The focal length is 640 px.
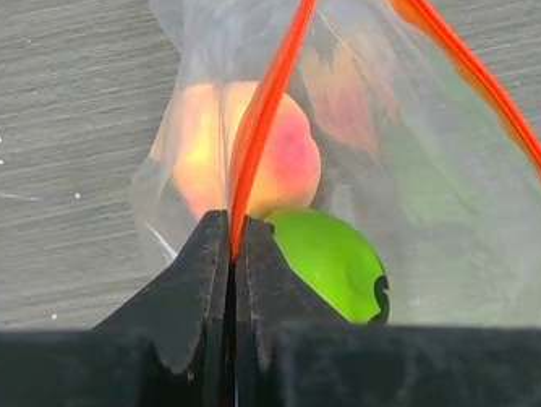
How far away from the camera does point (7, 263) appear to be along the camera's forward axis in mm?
382

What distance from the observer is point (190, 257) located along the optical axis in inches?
4.55

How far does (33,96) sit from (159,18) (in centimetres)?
9.4

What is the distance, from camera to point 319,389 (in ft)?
0.113

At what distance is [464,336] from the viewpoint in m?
0.036

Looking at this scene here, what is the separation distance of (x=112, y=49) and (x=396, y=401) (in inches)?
15.20

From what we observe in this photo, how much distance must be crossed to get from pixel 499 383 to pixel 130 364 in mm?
21

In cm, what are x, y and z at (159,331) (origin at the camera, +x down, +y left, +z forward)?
(1.7, 1.4, 8.3)

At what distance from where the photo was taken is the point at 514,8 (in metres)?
0.373

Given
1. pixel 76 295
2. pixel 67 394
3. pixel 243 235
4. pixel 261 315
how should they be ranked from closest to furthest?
1. pixel 67 394
2. pixel 261 315
3. pixel 243 235
4. pixel 76 295

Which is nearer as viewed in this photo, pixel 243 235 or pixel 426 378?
pixel 426 378

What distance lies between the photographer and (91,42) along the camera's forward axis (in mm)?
391

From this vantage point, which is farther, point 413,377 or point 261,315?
point 261,315

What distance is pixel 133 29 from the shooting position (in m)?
0.389

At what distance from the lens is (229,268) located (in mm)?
113

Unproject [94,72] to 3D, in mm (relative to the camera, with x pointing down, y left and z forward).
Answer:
(-82, 110, 389)
